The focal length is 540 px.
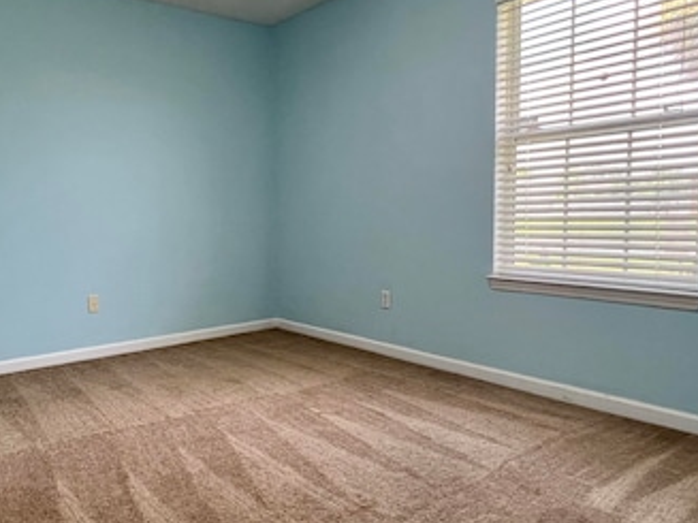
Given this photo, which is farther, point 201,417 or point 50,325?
point 50,325

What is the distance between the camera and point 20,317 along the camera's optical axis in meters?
3.04

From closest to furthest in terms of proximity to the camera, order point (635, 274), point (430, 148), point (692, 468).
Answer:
point (692, 468)
point (635, 274)
point (430, 148)

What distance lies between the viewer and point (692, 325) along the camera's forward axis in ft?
8.77

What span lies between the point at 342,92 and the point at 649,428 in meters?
2.65

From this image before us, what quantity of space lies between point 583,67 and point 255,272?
8.75 ft

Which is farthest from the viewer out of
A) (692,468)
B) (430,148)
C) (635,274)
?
(430,148)

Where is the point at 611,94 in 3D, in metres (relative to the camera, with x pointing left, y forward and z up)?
(-1.16, 2.80, 0.78)

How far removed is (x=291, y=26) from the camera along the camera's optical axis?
420 centimetres

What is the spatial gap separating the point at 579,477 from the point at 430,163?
191cm

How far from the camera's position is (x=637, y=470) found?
2.32 m

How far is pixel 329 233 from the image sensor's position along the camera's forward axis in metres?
4.11

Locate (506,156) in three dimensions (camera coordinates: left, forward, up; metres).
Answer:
(-0.81, 3.19, 0.58)

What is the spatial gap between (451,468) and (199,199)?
8.74 feet

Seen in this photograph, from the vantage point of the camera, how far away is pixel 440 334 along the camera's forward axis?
351 cm

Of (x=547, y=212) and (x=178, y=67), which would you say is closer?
(x=547, y=212)

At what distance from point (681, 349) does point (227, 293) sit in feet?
9.35

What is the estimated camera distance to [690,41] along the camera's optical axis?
260cm

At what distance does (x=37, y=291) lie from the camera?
3.11 meters

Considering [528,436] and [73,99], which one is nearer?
[528,436]

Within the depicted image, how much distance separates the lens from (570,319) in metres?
3.01

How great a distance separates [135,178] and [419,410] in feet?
7.86

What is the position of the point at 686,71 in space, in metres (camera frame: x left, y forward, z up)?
(-1.36, 2.61, 0.81)
